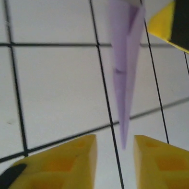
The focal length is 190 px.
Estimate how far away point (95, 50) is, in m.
0.236
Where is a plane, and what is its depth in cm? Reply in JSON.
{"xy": [124, 69], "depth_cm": 26.1}
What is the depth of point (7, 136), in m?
0.163
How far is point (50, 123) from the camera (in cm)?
18.8
